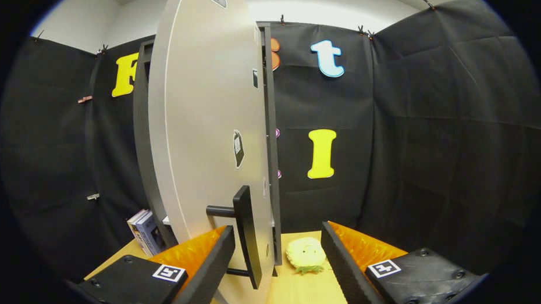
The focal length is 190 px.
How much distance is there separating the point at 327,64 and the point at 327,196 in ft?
2.952

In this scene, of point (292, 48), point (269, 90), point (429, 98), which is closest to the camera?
point (269, 90)

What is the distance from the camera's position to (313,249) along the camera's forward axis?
64.9cm

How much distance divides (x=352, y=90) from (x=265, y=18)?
2.473 ft

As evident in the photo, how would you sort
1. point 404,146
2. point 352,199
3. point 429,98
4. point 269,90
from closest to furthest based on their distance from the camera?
point 269,90, point 429,98, point 404,146, point 352,199

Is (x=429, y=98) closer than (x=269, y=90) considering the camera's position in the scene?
No

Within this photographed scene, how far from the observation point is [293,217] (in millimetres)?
1107

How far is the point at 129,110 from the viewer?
2.836 feet

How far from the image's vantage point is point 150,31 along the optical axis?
2.742 feet

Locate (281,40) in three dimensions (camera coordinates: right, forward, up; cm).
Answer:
(6.1, 92.0, 73.0)

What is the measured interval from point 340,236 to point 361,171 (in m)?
1.098

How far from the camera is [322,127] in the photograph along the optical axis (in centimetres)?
102.1

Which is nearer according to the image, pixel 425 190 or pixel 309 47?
pixel 425 190

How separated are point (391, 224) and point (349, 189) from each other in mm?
379

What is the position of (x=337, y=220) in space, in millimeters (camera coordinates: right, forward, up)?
(438, 1141, -522)

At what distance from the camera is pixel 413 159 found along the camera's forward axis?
0.736 metres

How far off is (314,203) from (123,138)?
1234mm

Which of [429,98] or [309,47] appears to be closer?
[429,98]

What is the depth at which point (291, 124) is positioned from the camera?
39.61 inches

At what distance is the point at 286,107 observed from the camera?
987 millimetres

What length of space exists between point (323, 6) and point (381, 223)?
169.5cm

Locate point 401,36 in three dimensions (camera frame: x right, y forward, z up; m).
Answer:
(0.701, 0.652, 0.710)

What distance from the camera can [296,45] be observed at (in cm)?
92.8
